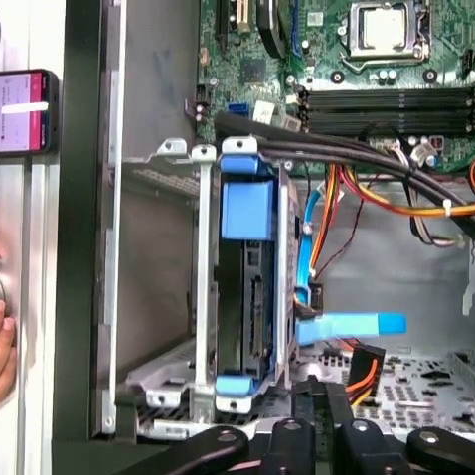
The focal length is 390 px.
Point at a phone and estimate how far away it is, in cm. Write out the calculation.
Pixel: (19, 113)
Opposite edges: (18, 71), (18, 155)
Span in pixels = 155 − 71 = 84 px
Real span ≈ 7.9 cm
Distance = focal length × real span ÷ span in pixels = 390 × 7.9 ÷ 84 = 36.7 cm
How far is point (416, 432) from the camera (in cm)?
10.8
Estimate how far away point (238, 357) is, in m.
0.19
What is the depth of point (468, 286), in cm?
26.9
